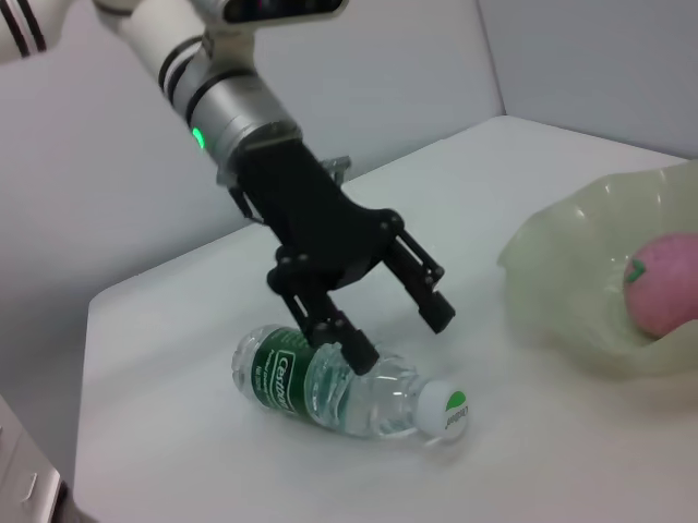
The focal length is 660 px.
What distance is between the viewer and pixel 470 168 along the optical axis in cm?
78.6

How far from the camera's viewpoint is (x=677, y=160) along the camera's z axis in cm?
62.8

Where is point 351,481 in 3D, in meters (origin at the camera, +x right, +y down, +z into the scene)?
(-0.003, 0.133, 0.403)

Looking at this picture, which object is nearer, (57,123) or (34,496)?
(57,123)

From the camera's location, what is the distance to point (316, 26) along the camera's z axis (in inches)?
31.71

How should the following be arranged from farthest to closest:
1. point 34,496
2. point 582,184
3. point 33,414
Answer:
point 34,496
point 33,414
point 582,184

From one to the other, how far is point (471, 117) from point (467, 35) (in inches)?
4.24

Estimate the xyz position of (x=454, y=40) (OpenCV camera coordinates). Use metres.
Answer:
(0.127, -0.288, 0.859)

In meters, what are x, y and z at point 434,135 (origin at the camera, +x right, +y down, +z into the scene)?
(0.108, -0.175, 0.909)

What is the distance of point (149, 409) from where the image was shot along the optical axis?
549 millimetres

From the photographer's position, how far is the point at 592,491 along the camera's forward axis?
0.342 metres

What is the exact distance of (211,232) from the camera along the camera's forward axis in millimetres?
872

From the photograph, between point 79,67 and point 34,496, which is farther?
point 34,496

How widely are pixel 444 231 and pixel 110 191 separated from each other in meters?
0.417

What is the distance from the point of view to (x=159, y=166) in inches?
32.14

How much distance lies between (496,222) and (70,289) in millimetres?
536

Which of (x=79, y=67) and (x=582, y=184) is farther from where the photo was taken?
(x=79, y=67)

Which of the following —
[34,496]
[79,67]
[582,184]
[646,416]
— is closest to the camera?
[646,416]

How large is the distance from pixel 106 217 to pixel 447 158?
1.413 ft

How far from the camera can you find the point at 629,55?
0.636 meters

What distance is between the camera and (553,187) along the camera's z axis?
2.185 ft

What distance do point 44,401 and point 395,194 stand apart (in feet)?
1.762

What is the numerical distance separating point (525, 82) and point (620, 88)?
173 mm
